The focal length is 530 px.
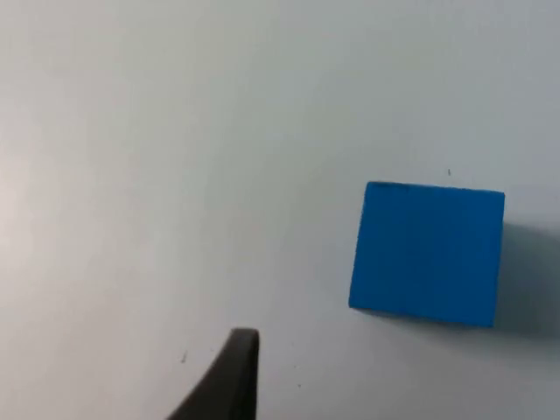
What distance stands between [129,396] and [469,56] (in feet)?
0.750

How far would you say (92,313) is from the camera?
0.270m

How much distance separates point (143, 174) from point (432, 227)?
0.517 ft

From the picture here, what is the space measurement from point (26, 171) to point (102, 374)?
0.395 ft

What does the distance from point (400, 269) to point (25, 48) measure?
10.19 inches

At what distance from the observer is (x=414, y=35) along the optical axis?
26.4 cm

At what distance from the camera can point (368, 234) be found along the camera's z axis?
19.5cm

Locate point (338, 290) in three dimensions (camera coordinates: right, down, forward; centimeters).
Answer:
(2.7, 3.0, 24.5)

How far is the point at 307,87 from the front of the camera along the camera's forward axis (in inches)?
10.65

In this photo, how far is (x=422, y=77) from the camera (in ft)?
0.848

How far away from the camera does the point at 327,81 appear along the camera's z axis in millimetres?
269

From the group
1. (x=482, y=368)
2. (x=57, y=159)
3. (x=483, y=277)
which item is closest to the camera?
(x=483, y=277)

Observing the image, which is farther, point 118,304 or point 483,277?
point 118,304

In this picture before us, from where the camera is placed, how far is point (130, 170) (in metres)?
0.283

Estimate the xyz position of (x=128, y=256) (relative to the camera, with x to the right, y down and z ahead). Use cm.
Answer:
(-7.7, 1.6, 27.2)

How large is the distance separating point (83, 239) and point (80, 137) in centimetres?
5.7

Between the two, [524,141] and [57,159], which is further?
[57,159]

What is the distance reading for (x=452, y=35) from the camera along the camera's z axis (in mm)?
260

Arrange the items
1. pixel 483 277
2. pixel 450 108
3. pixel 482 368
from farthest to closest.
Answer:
1. pixel 450 108
2. pixel 482 368
3. pixel 483 277

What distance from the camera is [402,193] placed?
0.195 metres

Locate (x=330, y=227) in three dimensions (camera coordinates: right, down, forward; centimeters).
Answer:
(2.4, 0.1, 25.2)

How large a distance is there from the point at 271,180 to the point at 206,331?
8.0 centimetres

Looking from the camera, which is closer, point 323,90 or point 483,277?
point 483,277
